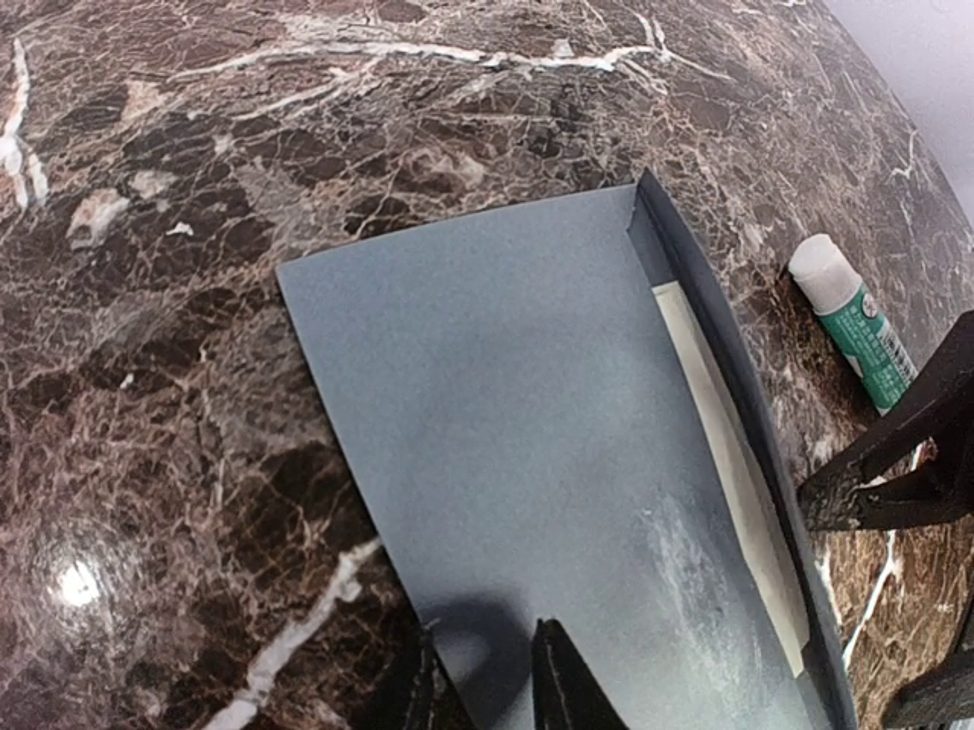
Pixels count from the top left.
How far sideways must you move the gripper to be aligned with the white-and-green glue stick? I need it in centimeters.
right 12.8 centimetres
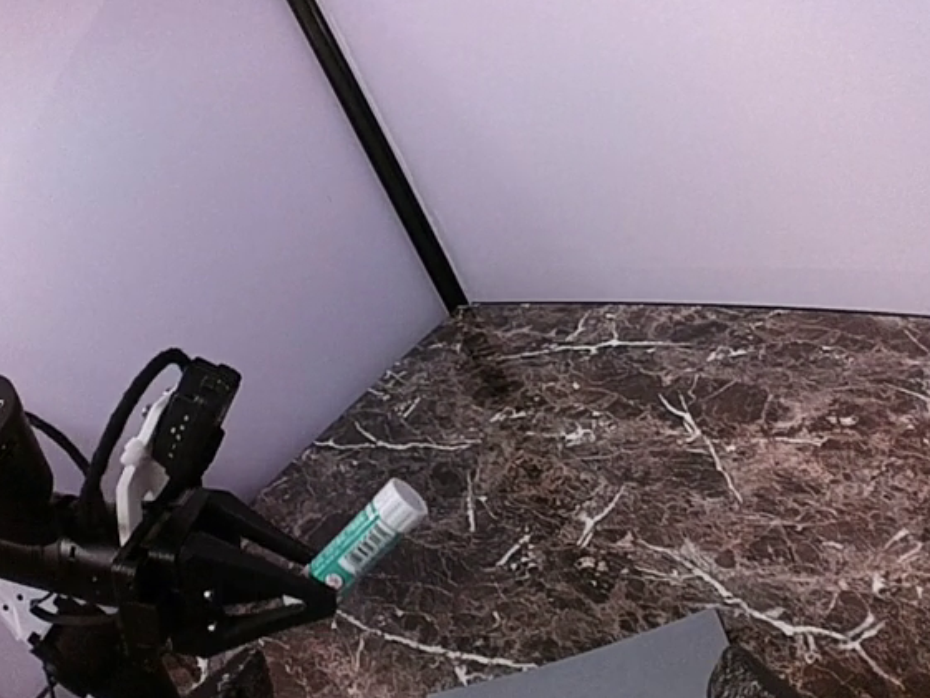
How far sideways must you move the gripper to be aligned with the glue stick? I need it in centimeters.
left 4.3 centimetres
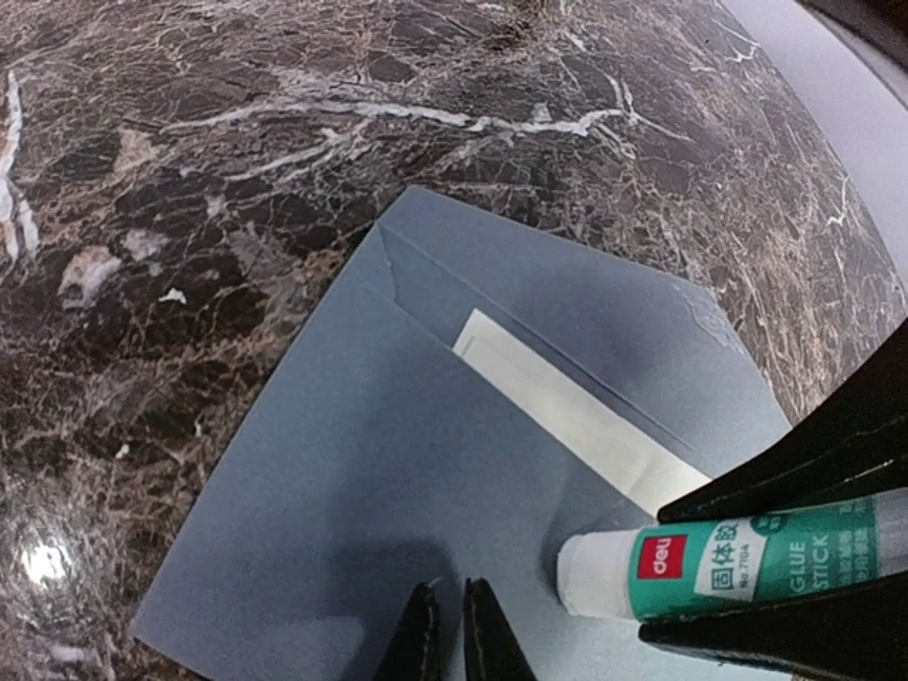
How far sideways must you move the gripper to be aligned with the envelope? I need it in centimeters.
right 1.2 centimetres
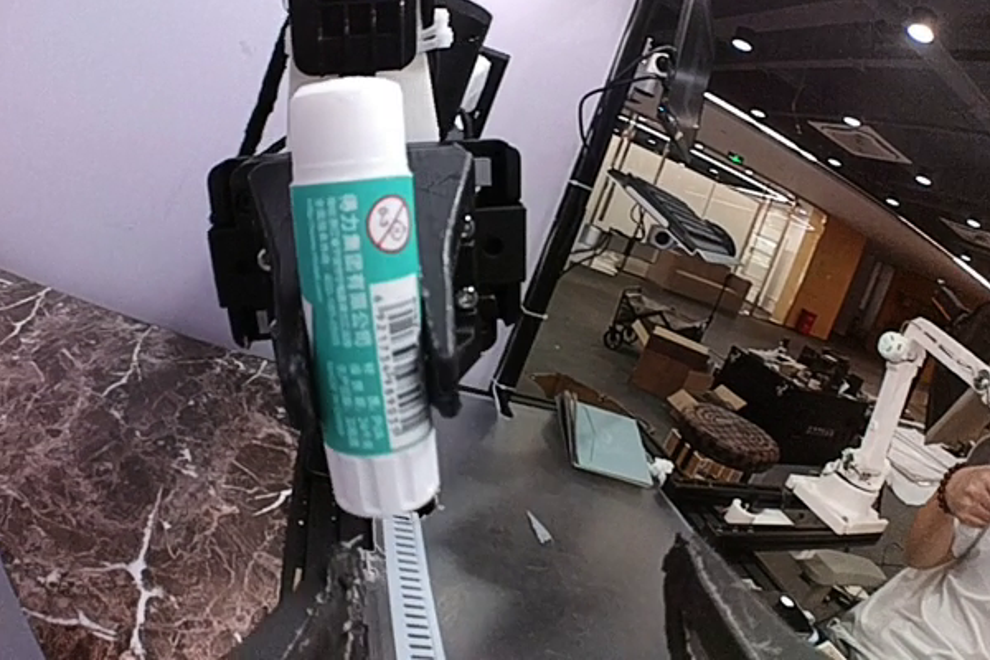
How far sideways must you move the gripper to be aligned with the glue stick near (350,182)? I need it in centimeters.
left 2.8 centimetres
